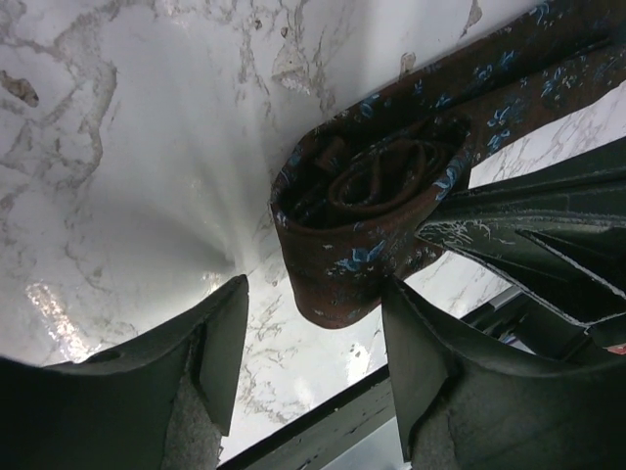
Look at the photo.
Which side would I find the dark brown fabric necktie at (x=362, y=180) on relative to my fingers, left or right?
A: right
B: left
Answer:
A
How far is it, along the gripper's heading, from the fingertips to the dark brown fabric necktie at (x=362, y=180)? Report lengths in millimeters.
Answer:
15 millimeters.
